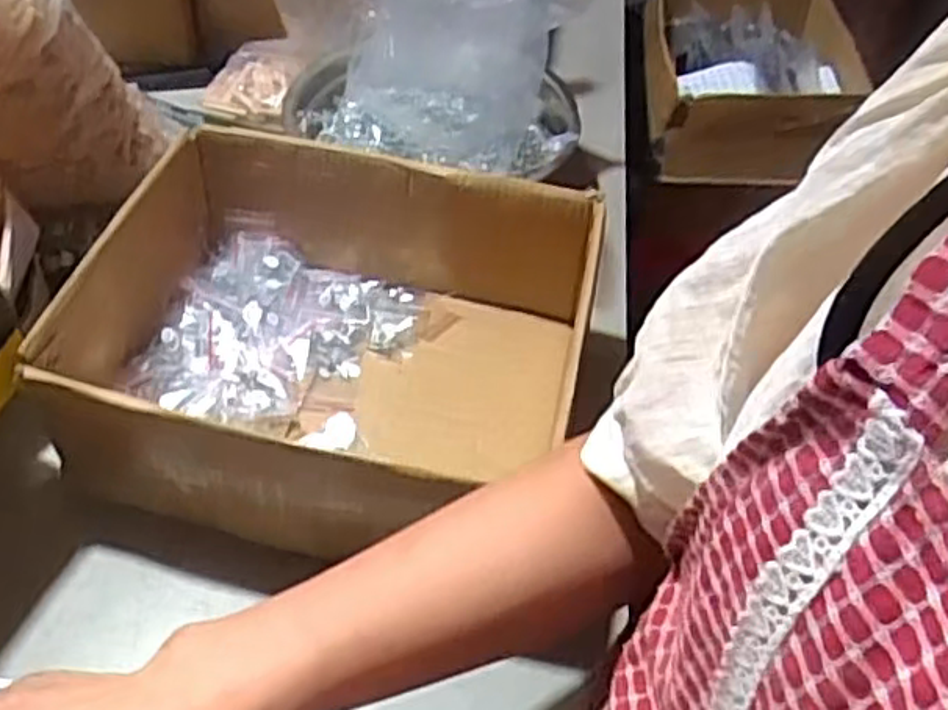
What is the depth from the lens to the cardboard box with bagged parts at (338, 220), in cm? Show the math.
Edges: (38, 319), (571, 418)
Actual span across the view ≈ 36.9 cm
Apparent span = √((571 − 38)² + (418 − 319)²) = 542 px
Focal length ≈ 940 px
Distance from the camera = focal length × actual span / apparent span = 940 × 36.9 / 542 = 64.0 cm
